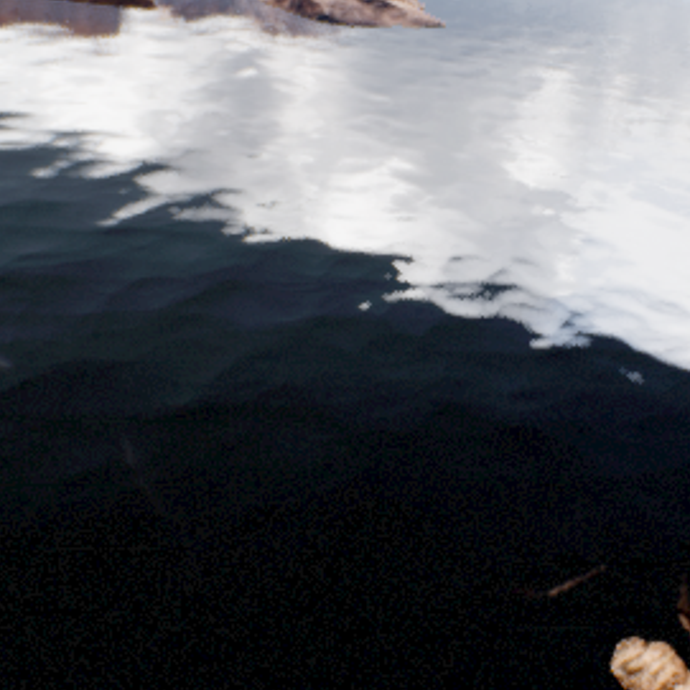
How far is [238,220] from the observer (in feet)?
186

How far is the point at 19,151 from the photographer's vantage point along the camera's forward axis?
63512 mm

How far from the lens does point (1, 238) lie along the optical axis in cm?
5088

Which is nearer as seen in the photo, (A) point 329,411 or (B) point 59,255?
(A) point 329,411

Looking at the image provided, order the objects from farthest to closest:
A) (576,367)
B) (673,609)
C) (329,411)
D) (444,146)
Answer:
(444,146) > (576,367) > (329,411) > (673,609)

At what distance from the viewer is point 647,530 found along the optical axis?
32.8 m

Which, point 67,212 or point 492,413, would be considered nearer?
point 492,413

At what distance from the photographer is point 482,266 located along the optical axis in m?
54.4

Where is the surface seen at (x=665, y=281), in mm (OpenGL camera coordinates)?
(23031, 4539, -55368)

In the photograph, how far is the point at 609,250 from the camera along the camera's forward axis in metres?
59.3

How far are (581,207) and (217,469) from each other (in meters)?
44.6

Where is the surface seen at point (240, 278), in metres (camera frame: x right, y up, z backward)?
(-5.78, 3.99, -49.31)

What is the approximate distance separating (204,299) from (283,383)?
362 inches

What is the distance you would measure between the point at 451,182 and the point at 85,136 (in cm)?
2948

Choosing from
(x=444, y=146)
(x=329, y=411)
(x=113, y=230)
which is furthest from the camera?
(x=444, y=146)

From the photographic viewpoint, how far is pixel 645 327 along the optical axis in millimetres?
48829

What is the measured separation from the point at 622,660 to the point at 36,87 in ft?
235

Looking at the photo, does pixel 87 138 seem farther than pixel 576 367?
Yes

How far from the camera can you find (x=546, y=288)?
52.3 meters

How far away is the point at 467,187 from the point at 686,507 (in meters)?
40.2

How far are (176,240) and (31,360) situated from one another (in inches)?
595

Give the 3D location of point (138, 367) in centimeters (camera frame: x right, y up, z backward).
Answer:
(-922, -91, -4042)

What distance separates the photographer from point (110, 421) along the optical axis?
121 feet
